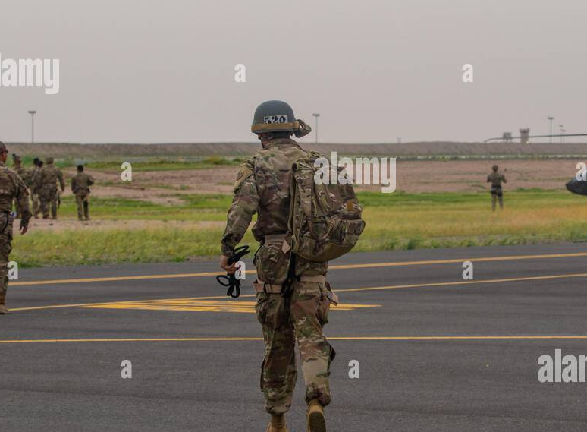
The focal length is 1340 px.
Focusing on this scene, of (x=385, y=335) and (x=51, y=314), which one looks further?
(x=51, y=314)

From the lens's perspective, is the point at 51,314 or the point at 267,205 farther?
the point at 51,314

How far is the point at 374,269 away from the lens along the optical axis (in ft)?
82.2

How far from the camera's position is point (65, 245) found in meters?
32.4

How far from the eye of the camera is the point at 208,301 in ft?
62.4

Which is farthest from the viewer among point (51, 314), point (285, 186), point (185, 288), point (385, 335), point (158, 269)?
point (158, 269)

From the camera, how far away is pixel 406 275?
76.7 ft

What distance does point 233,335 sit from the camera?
48.4 ft

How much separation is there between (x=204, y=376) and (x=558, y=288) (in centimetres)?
1016

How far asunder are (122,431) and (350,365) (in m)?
3.49

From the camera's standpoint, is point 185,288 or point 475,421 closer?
point 475,421

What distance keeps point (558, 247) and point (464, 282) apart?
34.6 feet

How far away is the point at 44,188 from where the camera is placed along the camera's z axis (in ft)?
145

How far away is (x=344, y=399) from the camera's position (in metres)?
10.4

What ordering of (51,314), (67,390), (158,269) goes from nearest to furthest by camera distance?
(67,390), (51,314), (158,269)

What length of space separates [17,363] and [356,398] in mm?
3744

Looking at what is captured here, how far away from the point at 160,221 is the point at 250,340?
3287 cm

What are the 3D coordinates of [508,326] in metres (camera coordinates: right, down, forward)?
(2.48, 1.28, 15.30)

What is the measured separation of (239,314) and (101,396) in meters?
6.48

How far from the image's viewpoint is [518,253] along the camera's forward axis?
29.2 m

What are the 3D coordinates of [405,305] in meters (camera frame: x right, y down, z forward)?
(1.51, 1.21, 18.04)

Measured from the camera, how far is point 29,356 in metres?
13.1

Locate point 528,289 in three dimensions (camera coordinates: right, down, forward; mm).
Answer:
(3602, 1130, 20379)
